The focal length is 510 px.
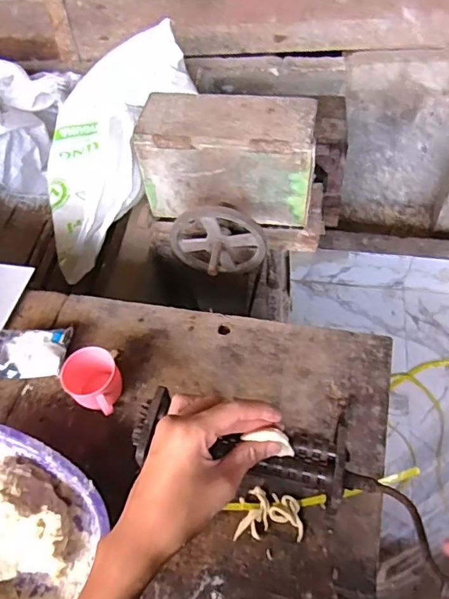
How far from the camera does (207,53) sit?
166.9 cm

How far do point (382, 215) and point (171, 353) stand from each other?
156.8 cm

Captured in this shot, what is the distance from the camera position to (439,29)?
5.103ft

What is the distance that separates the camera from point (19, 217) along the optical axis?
1525mm

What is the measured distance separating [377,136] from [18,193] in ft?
4.04

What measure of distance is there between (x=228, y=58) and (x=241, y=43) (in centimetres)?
6.9

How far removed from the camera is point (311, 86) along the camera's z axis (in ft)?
5.54

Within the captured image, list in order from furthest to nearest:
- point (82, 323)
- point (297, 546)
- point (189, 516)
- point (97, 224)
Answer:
point (97, 224), point (82, 323), point (297, 546), point (189, 516)

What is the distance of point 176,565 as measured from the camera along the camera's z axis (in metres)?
0.61

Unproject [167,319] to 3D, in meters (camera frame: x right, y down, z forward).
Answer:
(-0.092, 0.032, 0.813)

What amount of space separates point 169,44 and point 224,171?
0.69 metres

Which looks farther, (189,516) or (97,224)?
(97,224)

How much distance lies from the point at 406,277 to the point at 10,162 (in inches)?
53.12

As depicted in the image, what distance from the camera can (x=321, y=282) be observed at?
179.7 cm

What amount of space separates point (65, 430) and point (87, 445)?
0.05 meters

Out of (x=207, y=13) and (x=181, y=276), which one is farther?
(x=207, y=13)

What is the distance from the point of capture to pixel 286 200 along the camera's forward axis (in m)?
1.07

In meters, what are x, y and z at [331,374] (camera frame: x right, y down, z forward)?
(0.154, 0.108, 0.731)

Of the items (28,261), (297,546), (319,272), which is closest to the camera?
(297,546)

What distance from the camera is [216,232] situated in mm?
1055

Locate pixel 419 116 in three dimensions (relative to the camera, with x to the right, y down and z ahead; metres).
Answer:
(0.669, -0.628, 1.742)

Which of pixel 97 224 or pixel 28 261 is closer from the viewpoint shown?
pixel 97 224

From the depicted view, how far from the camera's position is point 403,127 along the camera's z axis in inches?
69.92
